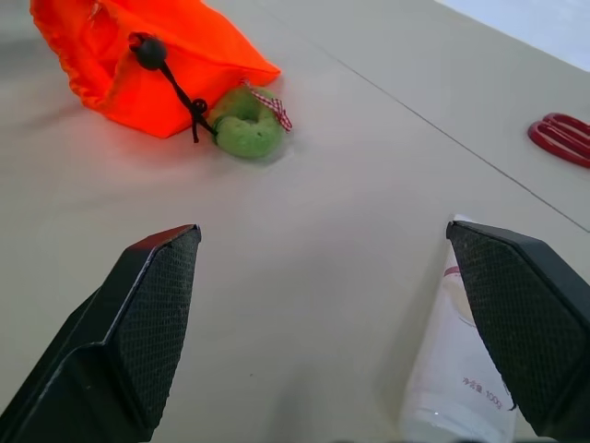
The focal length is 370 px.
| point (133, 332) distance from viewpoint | 2.4 inches |
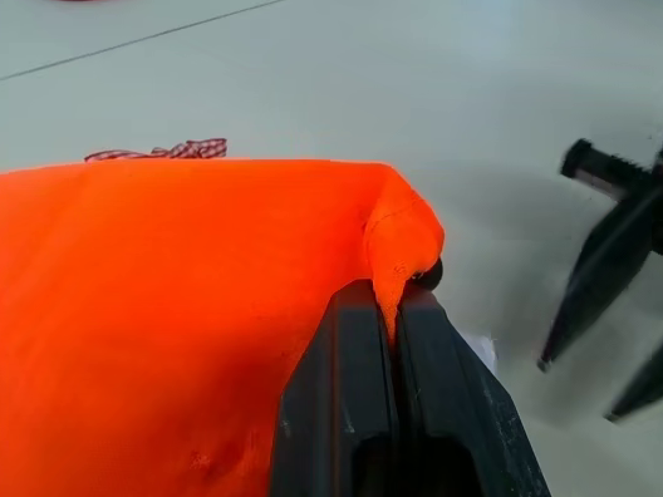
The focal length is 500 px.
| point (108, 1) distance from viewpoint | 15.1 inches |
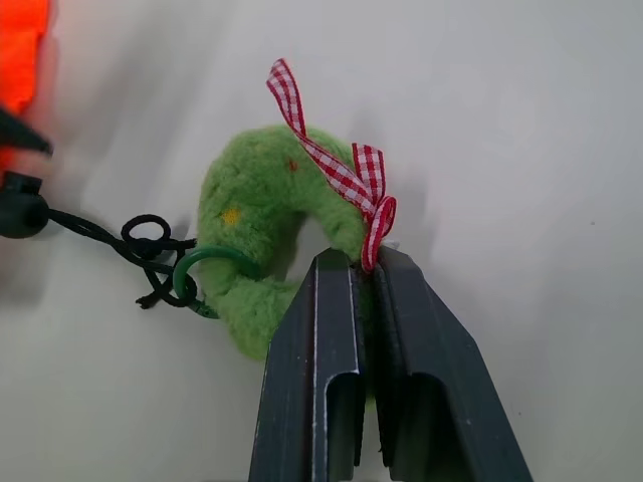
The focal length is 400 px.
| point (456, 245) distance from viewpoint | 4.5 inches |
